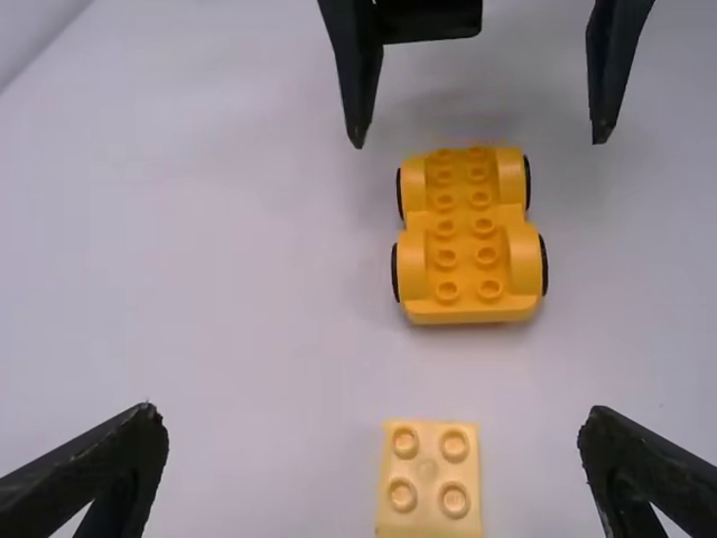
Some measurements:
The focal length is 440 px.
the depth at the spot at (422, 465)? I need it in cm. Approximately 13.9 cm.
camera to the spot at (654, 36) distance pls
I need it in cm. Approximately 27.0 cm.
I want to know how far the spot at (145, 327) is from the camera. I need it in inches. Approximately 8.6 in.
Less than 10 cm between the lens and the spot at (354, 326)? No.
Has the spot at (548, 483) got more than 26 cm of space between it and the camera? No.
